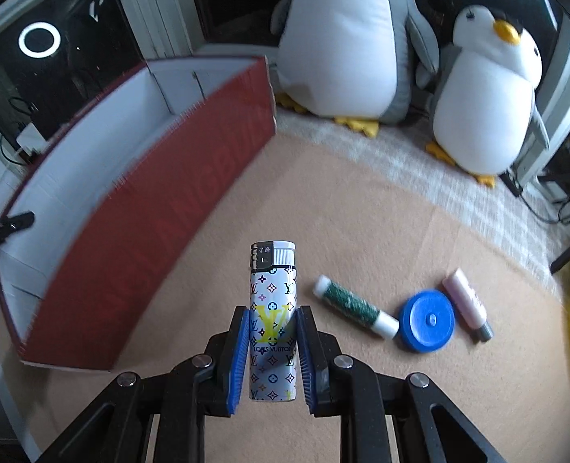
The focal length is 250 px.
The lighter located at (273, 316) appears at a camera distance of 0.114 meters.
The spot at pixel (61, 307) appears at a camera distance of 0.107 meters.
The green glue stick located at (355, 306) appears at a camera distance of 0.173 meters.
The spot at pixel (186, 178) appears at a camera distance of 0.181 meters.
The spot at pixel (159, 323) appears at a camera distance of 0.184 meters.
